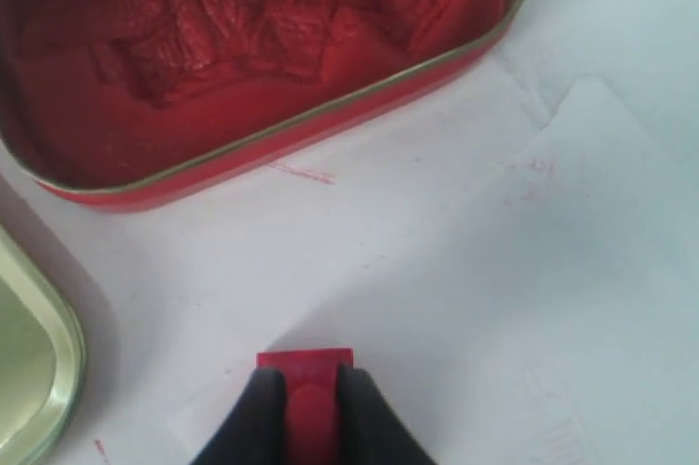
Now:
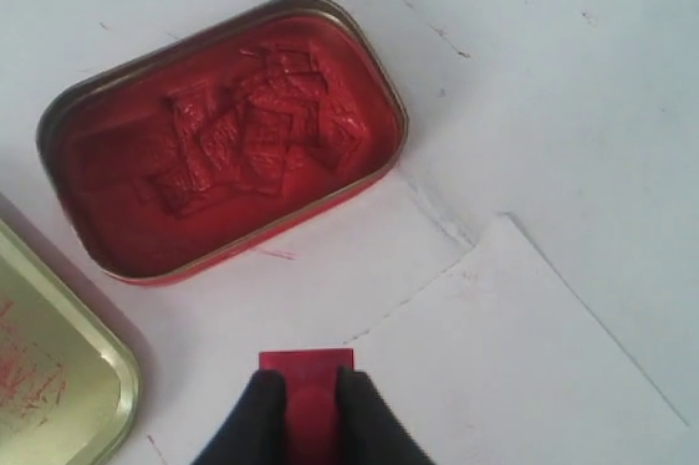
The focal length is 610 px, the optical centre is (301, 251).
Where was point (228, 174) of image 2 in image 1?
[238, 45]
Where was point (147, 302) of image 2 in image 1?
[107, 237]
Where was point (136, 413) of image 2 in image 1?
[75, 404]
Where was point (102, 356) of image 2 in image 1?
[31, 314]
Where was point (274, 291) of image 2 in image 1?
[301, 230]
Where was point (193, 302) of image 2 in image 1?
[177, 240]
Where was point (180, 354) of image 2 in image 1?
[154, 318]
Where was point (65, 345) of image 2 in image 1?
out of view
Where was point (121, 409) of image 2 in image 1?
[54, 398]
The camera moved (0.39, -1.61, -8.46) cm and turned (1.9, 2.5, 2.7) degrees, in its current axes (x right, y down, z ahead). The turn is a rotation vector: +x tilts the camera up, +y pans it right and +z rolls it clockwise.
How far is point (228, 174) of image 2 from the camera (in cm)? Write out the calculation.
Match in image 1: (238, 45)
Lens distortion: small
Without the rotation = (238, 45) rotated by (-1.9, -2.5, -2.7) degrees = (203, 70)
Shift in y = 70 - 174 = -104 px
Pixels from centre = 70 - 251 = -181 px
Depth = (focal length * move down - pixels from centre * move ahead) / shift = (610 * (-1.61) - (-181) * (-8.46)) / (-104) = (-982.1 - 1531.26) / (-104) = -2513.36 / (-104) = 24.2 cm
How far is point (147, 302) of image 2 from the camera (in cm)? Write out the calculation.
Match in image 1: (107, 237)
Lens distortion: small
Without the rotation = (107, 237) rotated by (-1.9, -2.5, -2.7) degrees = (77, 267)
Shift in x = 77 - 147 = -70 px
Pixels from centre = 77 - 301 = -224 px
Depth = (focal length * move right - pixels from centre * move ahead) / shift = (610 * 0.39 - (-224) * (-8.46)) / (-70) = (237.9 - 1895.04) / (-70) = -1657.14 / (-70) = 23.7 cm
